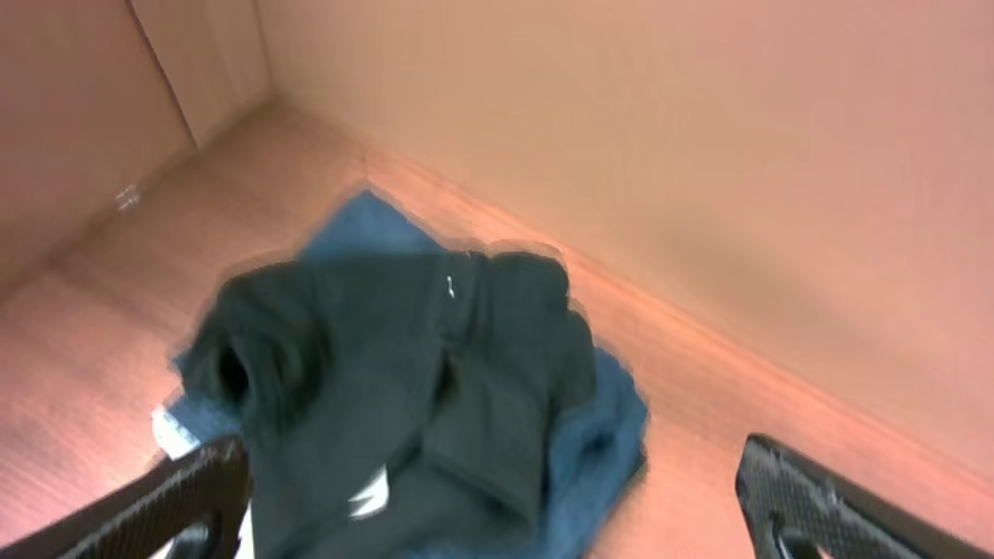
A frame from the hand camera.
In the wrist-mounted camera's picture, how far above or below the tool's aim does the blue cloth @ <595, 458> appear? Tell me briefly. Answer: 18.0cm down in the wrist view.
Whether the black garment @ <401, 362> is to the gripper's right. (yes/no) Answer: No
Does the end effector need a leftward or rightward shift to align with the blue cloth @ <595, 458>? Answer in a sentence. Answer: It's right for the blue cloth @ <595, 458>.
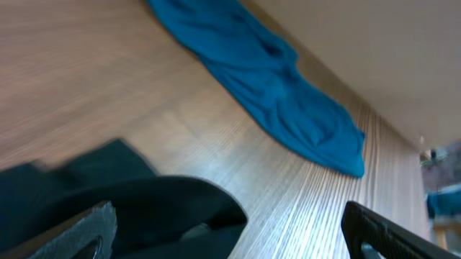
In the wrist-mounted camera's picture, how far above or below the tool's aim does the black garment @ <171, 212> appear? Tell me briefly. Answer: 8.6cm down in the wrist view.
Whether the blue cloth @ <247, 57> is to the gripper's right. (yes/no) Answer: Yes
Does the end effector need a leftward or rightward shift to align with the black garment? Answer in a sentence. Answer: It's left for the black garment.
